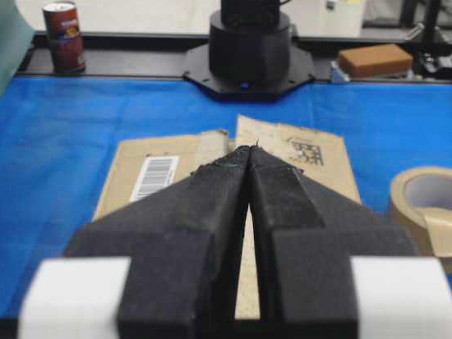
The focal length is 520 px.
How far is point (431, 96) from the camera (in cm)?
76.7
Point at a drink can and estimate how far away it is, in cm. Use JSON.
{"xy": [63, 35], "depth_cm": 82.4}
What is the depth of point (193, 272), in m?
0.065
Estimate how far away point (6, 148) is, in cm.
64.0
